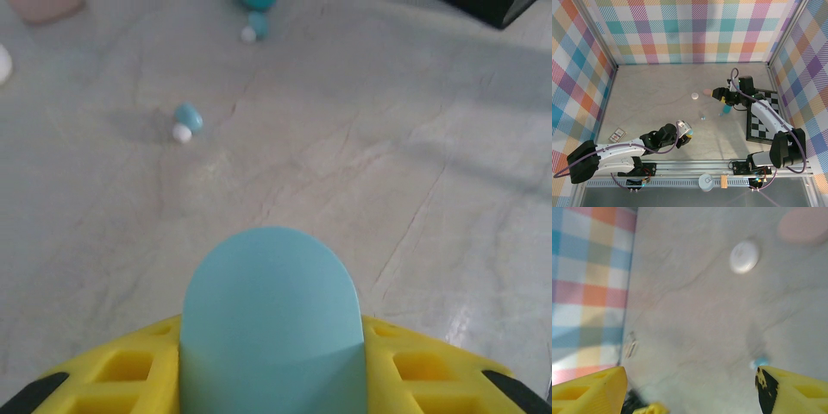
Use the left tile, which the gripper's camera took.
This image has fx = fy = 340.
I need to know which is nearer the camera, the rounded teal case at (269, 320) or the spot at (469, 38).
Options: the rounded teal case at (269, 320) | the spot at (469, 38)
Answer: the rounded teal case at (269, 320)
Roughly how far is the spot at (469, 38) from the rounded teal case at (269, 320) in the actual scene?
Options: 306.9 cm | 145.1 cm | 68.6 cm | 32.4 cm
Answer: 32.4 cm
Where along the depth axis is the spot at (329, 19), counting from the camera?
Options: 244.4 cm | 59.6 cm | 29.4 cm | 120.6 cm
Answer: 29.4 cm
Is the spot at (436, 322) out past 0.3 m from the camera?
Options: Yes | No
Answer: No
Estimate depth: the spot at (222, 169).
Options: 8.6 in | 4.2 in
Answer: 8.6 in
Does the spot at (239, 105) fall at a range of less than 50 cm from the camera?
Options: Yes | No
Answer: Yes
